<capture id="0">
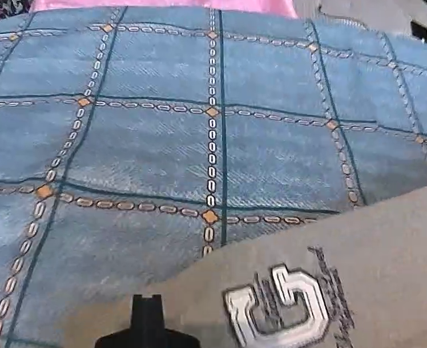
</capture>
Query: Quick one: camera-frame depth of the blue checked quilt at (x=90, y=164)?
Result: 11.1 inches
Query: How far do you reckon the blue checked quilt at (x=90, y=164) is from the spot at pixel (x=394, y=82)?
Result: 15.6 inches
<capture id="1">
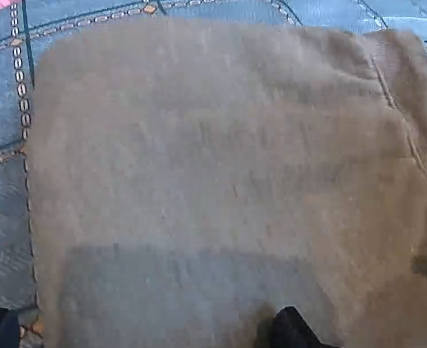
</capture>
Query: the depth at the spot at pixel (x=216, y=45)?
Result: 7.4 inches
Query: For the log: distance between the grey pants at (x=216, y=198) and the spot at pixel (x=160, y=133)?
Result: 1.3 inches
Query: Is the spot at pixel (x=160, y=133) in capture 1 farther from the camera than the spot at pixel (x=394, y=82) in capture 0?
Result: no
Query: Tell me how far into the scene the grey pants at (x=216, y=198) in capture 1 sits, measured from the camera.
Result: 5.1 inches
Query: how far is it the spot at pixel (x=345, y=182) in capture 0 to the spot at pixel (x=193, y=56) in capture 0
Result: 8.5 inches
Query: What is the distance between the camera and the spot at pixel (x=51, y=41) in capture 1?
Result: 10.6 inches
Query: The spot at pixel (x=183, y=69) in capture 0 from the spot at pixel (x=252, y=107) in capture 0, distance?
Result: 3.5 inches
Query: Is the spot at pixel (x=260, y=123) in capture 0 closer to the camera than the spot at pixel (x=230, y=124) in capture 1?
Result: no
